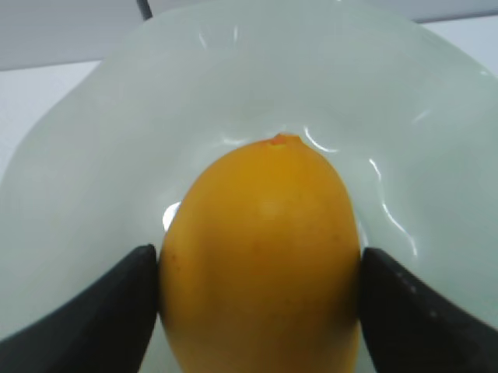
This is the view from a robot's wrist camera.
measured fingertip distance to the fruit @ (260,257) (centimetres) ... 2.8
